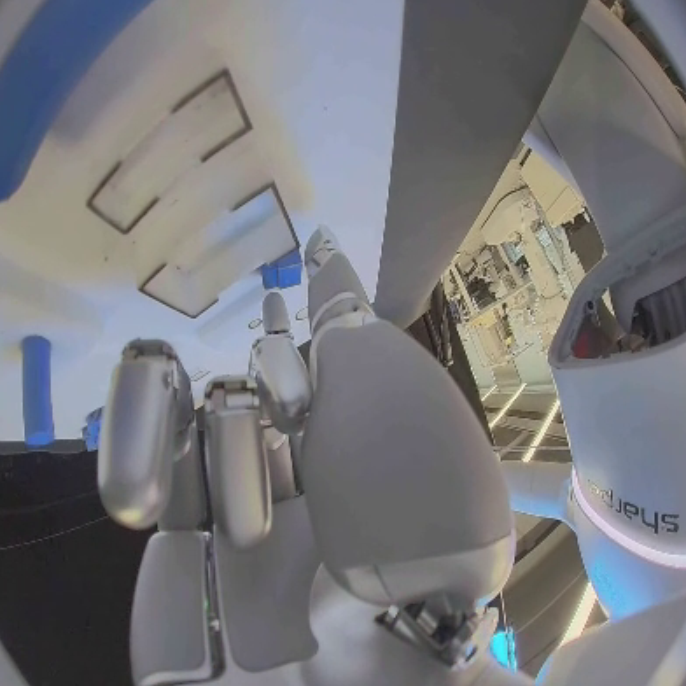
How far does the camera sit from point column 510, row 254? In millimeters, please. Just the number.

2335

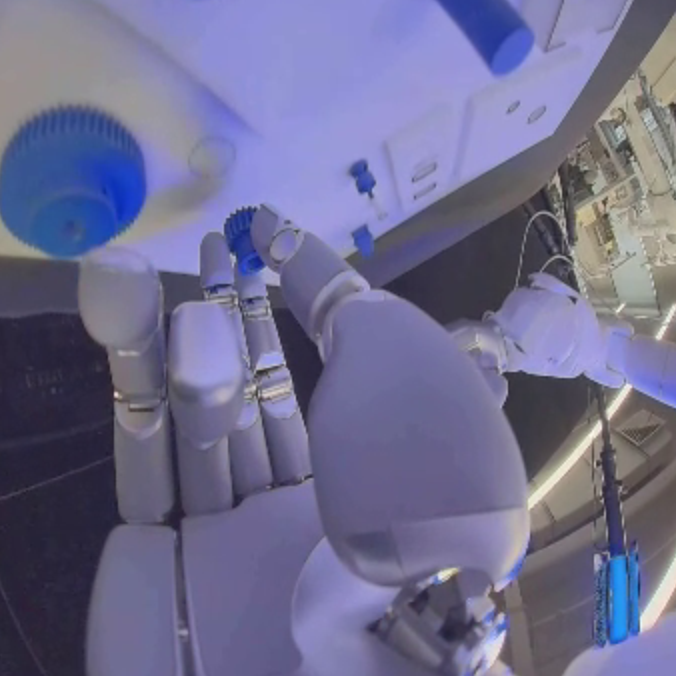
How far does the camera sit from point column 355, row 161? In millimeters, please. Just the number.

165

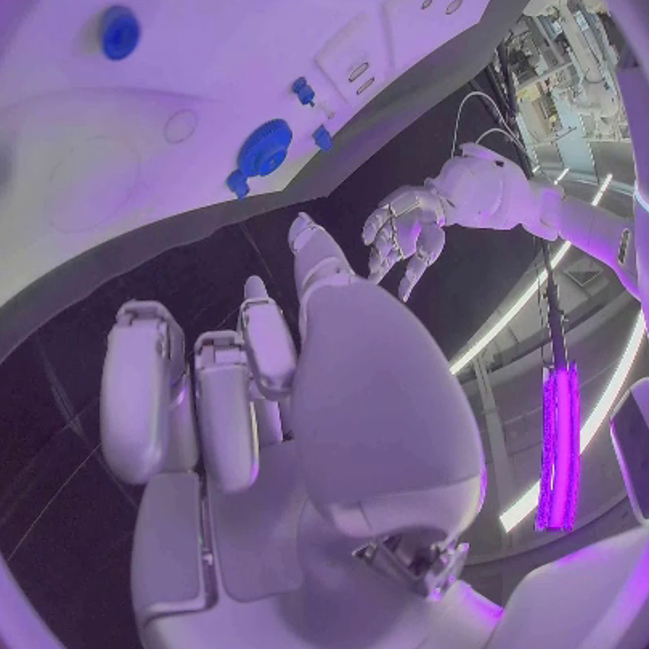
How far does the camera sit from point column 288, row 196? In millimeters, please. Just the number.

424

